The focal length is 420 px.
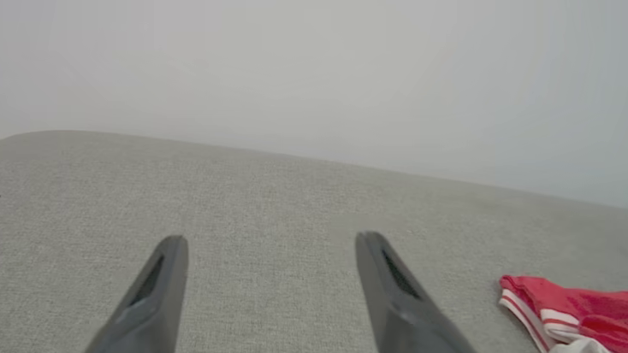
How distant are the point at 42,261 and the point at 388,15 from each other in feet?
1.747

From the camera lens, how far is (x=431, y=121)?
703 mm

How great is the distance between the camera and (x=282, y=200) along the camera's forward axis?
0.385 meters

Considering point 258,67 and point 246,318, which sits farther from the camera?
point 258,67

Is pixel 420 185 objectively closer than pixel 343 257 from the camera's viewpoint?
No

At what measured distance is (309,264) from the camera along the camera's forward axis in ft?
1.017

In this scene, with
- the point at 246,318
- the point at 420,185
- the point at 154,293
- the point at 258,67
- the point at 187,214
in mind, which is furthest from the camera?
the point at 258,67

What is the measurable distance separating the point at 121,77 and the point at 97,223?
360 mm

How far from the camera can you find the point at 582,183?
0.803 m

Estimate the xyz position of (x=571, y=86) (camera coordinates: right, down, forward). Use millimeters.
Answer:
(413, -145, 708)

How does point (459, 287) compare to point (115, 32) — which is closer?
point (459, 287)

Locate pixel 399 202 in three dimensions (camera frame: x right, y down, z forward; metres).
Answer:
(0.083, 0.025, 0.419)

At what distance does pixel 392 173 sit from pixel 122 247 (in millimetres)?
289

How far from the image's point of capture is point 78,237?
0.300 m

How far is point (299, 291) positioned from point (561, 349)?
164 mm

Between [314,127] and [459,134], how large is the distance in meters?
0.244

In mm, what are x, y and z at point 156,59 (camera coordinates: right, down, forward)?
(-230, -172, 599)

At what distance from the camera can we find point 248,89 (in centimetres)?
63.7

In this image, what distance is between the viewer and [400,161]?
0.725m

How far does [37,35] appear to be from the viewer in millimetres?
563

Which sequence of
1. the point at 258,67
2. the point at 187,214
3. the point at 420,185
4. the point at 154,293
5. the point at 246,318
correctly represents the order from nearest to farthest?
1. the point at 154,293
2. the point at 246,318
3. the point at 187,214
4. the point at 420,185
5. the point at 258,67

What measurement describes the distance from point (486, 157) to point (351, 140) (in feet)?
0.787

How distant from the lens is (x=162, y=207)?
13.82 inches
